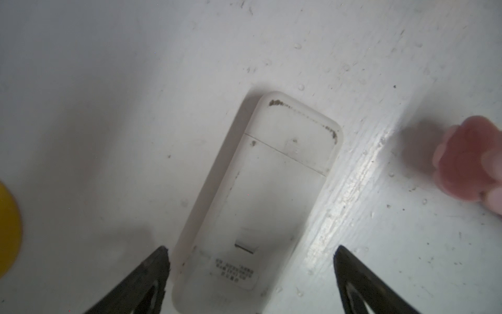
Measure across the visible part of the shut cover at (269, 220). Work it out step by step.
Physical size ~ 5.4 cm
Edge pixels: (215, 194), (300, 236)
Size in pixels = sqrt((300 - 215)**2 + (236 - 194)**2) = 95 px
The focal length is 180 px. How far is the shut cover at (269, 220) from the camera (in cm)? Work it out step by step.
Distance = focal length * physical size / size in pixels = 180 * 5.4 / 95 = 10.2 cm
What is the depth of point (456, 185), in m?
0.09
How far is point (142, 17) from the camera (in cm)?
10.9
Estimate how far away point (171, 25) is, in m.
0.11
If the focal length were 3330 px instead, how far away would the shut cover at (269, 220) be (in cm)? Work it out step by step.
Distance = focal length * physical size / size in pixels = 3330 * 5.4 / 95 = 189.3 cm
